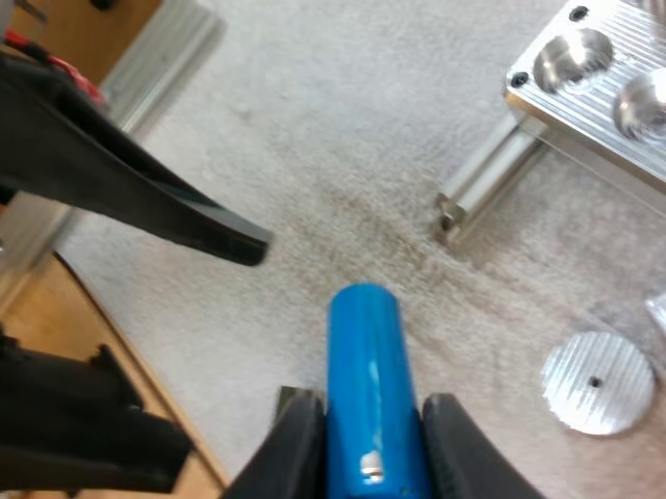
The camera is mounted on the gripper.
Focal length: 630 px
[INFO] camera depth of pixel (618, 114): 31 centimeters.
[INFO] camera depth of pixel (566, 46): 34 centimeters.
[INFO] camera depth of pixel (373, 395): 10 centimeters.
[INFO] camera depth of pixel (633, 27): 32 centimeters.
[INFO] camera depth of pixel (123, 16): 206 centimeters.
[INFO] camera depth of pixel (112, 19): 208 centimeters.
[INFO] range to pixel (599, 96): 32 centimeters.
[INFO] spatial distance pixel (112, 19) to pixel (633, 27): 208 centimeters.
